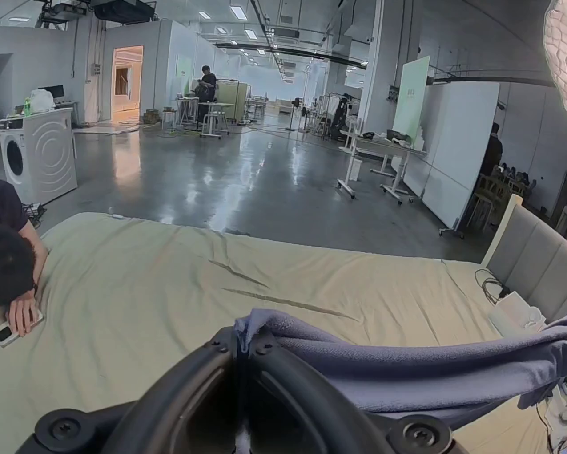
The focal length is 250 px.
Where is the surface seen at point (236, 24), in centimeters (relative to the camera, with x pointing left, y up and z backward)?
(116.7, 588.1, -569.6)

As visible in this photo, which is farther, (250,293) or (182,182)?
(182,182)

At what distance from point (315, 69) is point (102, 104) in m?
6.188

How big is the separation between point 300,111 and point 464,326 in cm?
655.4

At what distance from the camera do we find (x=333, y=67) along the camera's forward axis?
6003 mm

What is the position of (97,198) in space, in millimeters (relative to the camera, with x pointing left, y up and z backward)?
(1756, 269, -1955)

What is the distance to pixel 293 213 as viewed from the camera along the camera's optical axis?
7.852 ft

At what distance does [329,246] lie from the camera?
1.960 meters

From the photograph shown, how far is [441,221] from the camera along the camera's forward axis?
2.947m

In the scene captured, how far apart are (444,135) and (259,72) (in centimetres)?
525.9

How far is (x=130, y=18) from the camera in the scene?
14.007 ft

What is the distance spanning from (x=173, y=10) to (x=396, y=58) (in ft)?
19.662

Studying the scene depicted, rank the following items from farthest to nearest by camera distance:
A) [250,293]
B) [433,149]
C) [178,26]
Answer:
1. [178,26]
2. [433,149]
3. [250,293]

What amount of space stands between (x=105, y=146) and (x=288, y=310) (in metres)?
4.667

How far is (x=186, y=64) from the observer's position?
5.879m

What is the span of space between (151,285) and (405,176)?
14.542ft

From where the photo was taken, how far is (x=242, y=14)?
5.317 meters

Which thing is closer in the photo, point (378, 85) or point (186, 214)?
point (186, 214)

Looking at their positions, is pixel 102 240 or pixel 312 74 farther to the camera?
pixel 312 74

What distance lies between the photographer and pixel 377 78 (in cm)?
491.4

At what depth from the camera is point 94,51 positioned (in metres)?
4.423

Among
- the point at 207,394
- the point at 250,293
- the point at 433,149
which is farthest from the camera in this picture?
the point at 433,149

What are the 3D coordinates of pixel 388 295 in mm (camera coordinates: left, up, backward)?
(-350, -224, -775)
